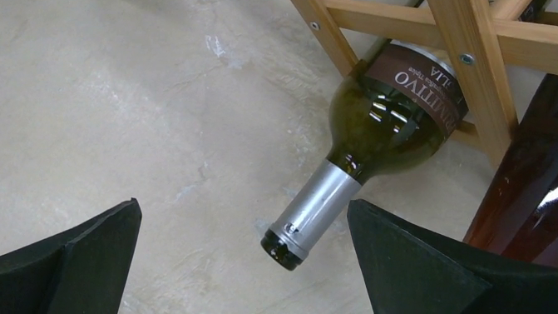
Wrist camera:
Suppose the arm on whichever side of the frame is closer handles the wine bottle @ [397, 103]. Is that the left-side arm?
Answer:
No
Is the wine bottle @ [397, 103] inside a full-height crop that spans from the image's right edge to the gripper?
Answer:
Yes
